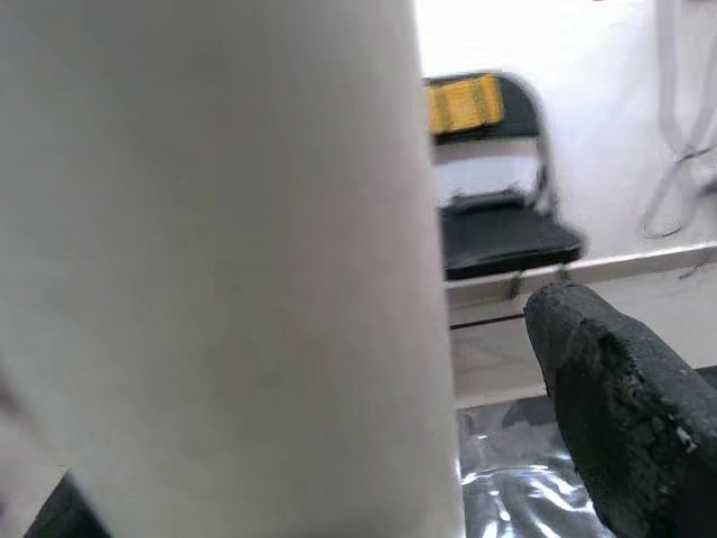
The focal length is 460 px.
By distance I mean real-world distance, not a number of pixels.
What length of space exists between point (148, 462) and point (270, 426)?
0.055 ft

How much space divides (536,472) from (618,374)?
0.585 feet

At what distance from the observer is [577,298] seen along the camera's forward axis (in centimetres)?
8.6

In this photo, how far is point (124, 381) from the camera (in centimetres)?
5.1

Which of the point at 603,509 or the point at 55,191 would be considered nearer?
the point at 55,191

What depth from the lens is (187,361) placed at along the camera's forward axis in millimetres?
50

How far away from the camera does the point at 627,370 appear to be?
64 mm

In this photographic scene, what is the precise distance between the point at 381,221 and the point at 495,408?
0.755ft

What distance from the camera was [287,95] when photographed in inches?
1.65

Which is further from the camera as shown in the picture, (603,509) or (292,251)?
(603,509)

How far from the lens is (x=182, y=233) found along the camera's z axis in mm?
44

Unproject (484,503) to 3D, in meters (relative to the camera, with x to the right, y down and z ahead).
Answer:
(0.054, 0.107, 0.206)

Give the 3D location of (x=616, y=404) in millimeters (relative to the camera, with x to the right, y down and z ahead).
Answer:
(36, 19, 64)

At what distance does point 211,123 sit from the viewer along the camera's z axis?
0.04 metres

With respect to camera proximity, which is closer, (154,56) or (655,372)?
(154,56)

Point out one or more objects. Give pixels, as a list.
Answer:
- dark folding chair (504, 225)

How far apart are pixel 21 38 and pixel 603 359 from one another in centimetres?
7.9

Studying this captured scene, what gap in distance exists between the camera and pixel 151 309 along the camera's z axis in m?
0.05
